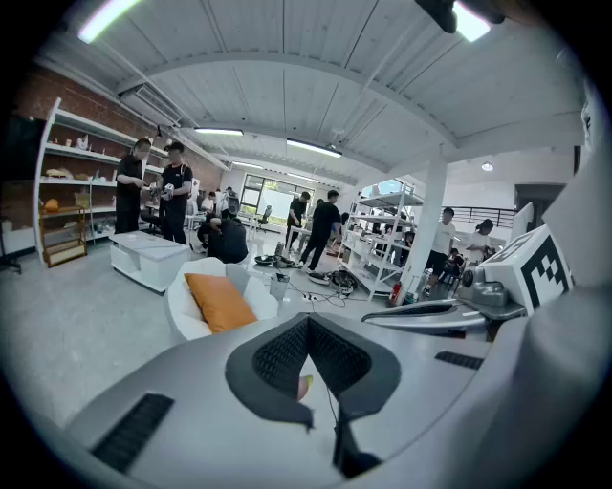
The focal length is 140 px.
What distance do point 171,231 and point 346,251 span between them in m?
3.605

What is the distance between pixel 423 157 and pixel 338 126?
170.8cm

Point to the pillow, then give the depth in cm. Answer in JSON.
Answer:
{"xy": [220, 301], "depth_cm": 75.4}

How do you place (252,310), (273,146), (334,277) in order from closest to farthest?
(252,310)
(334,277)
(273,146)

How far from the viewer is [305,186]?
5.009m

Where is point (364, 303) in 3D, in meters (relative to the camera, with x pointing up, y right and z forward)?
(-0.916, 0.910, 2.055)

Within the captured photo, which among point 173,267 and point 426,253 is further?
point 426,253

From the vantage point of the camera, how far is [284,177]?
16.339 ft

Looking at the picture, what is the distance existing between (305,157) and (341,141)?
1543 millimetres

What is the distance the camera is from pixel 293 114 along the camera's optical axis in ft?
6.932

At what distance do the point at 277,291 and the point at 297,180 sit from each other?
4.426 meters

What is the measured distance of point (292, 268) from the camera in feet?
9.242

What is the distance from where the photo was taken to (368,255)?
111.72 inches

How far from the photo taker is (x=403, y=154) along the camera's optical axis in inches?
93.43

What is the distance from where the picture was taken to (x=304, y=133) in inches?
106.15

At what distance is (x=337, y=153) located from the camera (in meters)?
2.649

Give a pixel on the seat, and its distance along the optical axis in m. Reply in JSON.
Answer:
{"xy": [180, 308], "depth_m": 0.605}

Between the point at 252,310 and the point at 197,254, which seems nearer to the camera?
the point at 252,310

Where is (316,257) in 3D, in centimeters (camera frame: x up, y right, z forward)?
(-25.8, 21.5, 281.2)
